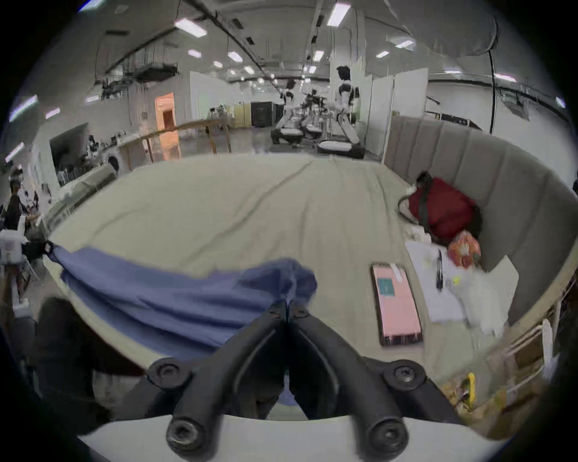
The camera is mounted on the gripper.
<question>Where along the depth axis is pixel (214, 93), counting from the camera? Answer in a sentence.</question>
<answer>From the viewpoint of this photo, pixel (214, 93) is 570.1 cm away.</answer>
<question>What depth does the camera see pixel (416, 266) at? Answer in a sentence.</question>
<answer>In camera coordinates, pixel (416, 266) has a depth of 29.5 cm.</answer>
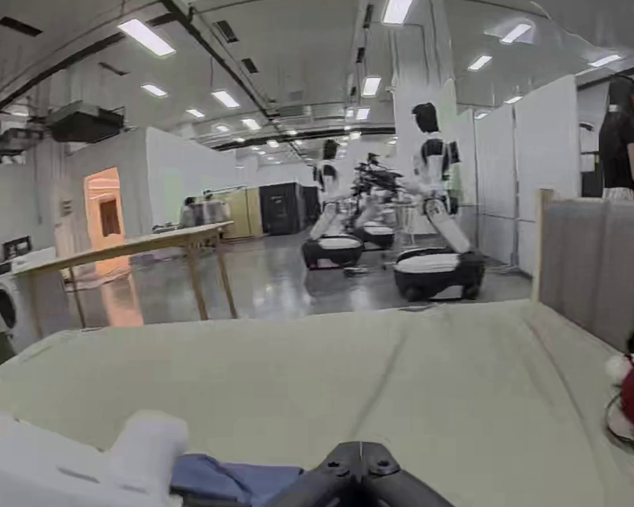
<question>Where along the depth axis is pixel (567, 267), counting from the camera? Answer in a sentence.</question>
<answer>From the viewpoint of this photo, pixel (567, 267) is 74.7 cm away.</answer>
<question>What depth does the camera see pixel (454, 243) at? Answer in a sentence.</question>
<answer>In camera coordinates, pixel (454, 243) has a depth of 242.0 cm.</answer>
